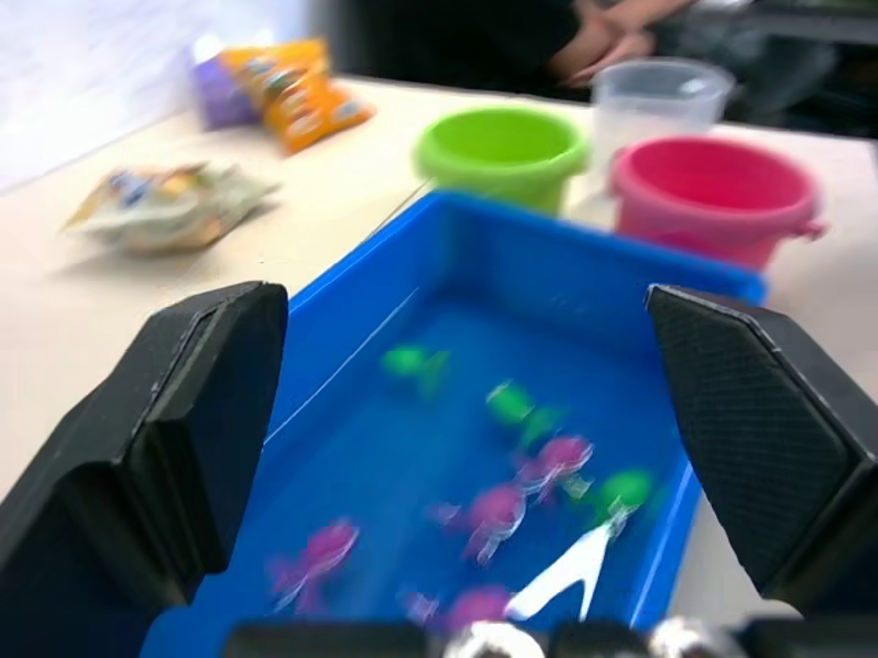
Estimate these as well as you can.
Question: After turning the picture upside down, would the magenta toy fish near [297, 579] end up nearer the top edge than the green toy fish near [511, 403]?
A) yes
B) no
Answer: A) yes

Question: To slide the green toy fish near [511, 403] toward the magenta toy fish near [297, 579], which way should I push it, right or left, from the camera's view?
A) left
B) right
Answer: A) left

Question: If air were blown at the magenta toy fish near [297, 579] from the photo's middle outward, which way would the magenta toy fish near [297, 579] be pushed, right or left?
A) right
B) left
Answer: B) left

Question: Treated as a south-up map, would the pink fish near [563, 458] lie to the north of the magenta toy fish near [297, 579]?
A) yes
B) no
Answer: B) no

